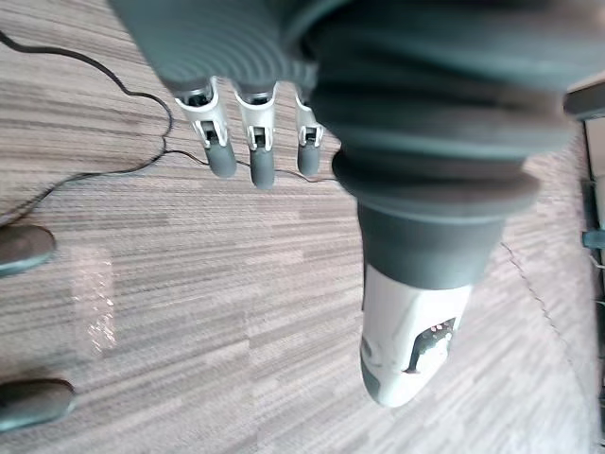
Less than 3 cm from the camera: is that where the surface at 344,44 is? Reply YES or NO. NO
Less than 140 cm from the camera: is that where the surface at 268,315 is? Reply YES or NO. YES
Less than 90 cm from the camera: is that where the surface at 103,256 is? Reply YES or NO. YES
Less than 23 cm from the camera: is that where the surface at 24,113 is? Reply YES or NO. NO
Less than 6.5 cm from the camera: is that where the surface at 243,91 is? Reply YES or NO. NO
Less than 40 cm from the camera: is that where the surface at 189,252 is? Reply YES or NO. NO
